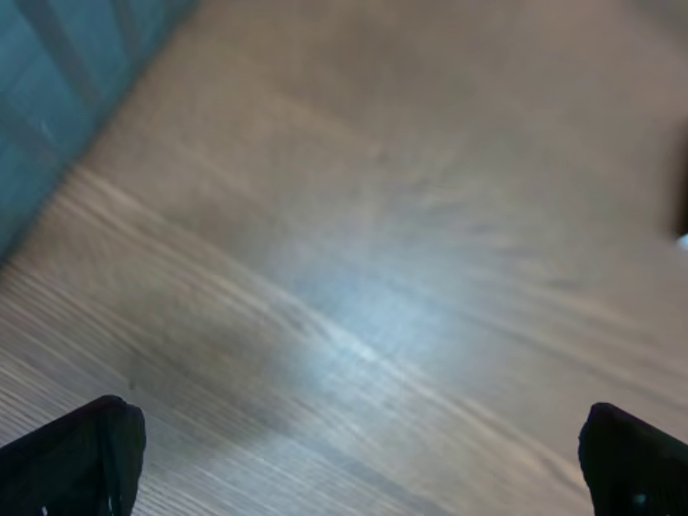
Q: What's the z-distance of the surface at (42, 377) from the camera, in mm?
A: 275 millimeters
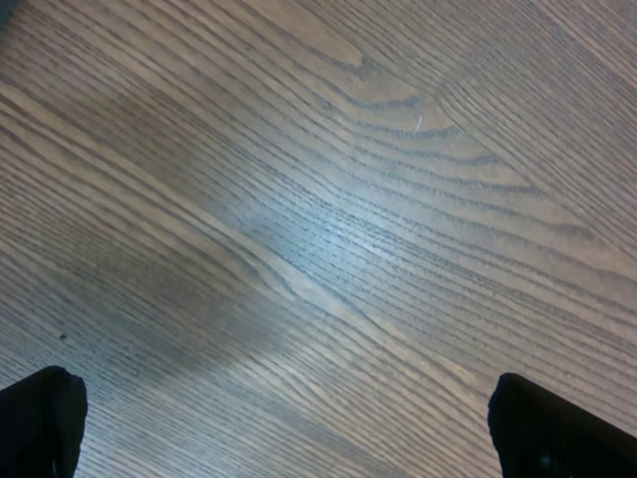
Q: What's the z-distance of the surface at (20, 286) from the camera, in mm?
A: 209 millimeters
